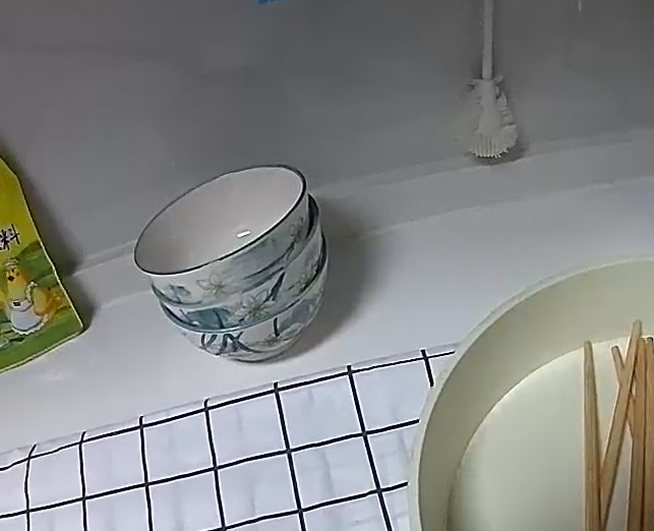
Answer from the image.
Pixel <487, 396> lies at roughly 0.33 meters from the camera.
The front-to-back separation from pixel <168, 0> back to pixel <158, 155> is 0.07 meters.
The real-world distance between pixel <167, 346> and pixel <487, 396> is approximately 0.25 meters.
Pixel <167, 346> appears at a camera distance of 0.47 meters.
